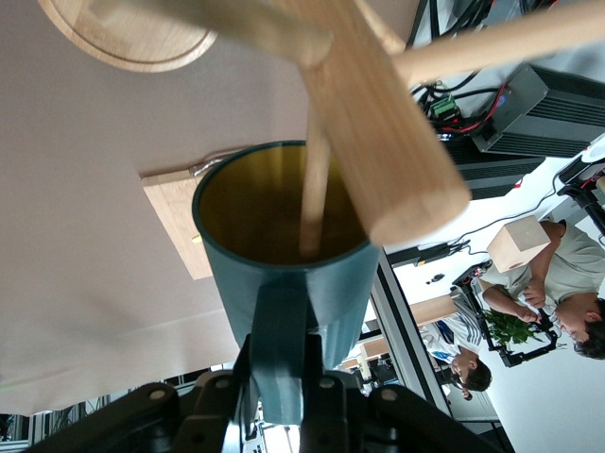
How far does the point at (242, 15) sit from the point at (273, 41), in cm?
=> It's about 1.0 centimeters.
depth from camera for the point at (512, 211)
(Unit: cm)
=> 99.9 centimeters or so.
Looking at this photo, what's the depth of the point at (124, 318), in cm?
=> Maybe 85.9 centimeters.
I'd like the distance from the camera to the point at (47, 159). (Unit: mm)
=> It's about 400 millimeters away.
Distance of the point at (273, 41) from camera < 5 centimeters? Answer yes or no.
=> No.
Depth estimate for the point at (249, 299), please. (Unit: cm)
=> Around 14.2 centimeters.
